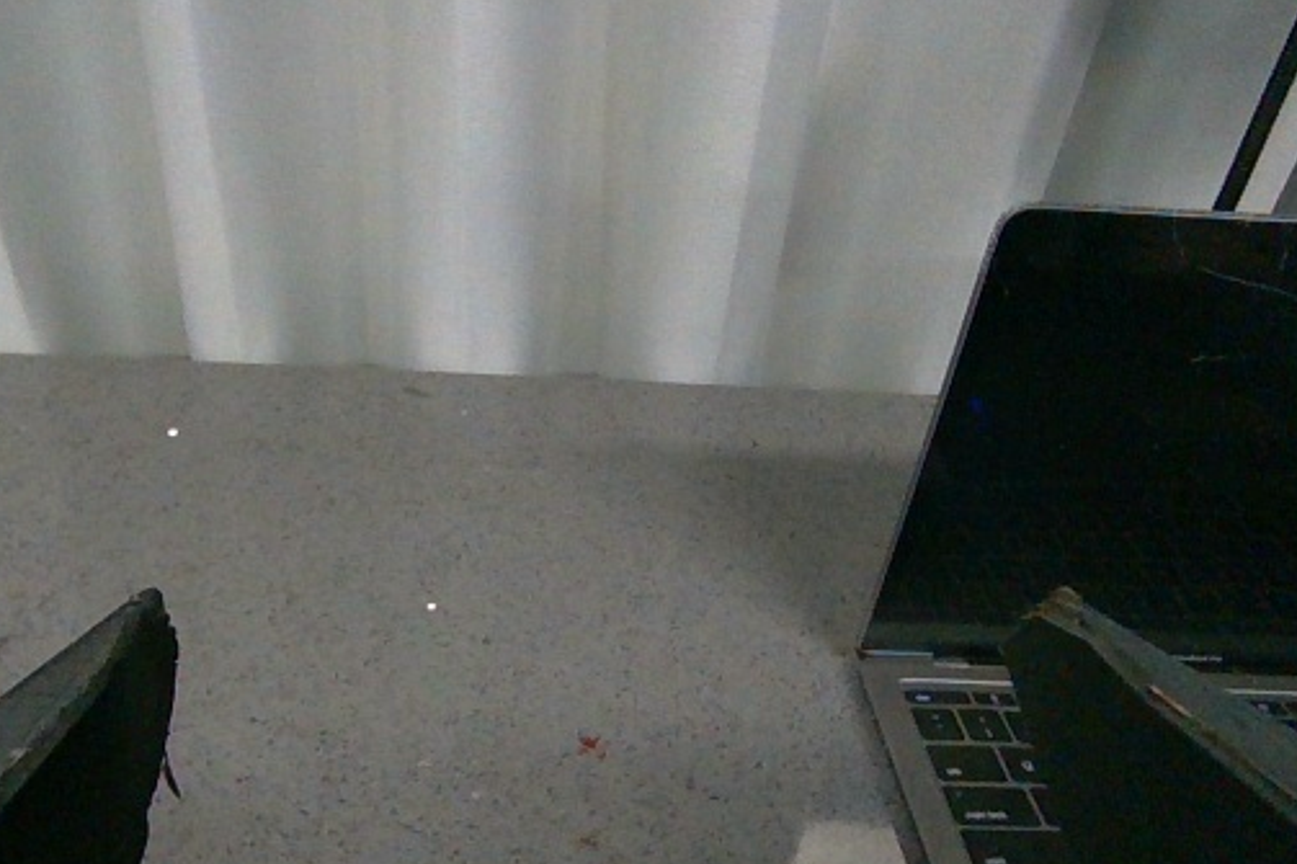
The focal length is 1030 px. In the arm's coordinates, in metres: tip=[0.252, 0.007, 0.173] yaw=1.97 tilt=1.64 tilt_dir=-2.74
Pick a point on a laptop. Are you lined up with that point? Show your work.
Laptop: pixel (1125, 450)
Where the gripper would land if lowered vertically: below the picture
Gap right in the picture ≈ 0.221 m
Gap up in the picture ≈ 0.245 m
Picture right, in the arm's axes = (cos(yaw), sin(yaw)) = (cos(1.97), sin(1.97)) = (-0.389, 0.921)
Picture up, in the arm's axes = (-sin(yaw), cos(yaw)) = (-0.921, -0.389)
Move = gap right × picture right + gap up × picture up = 0.221 × (-0.389, 0.921) + 0.245 × (-0.921, -0.389) = (-0.312, 0.108) m
New position = tip + move = (0.252, 0.007) + (-0.312, 0.108) = (-0.060, 0.115) m
Length of the move = √((-0.312)² + 0.108²) = 0.330 m
Lined up (within 0.02 m)? 0.330 ≥ 0.02, so no
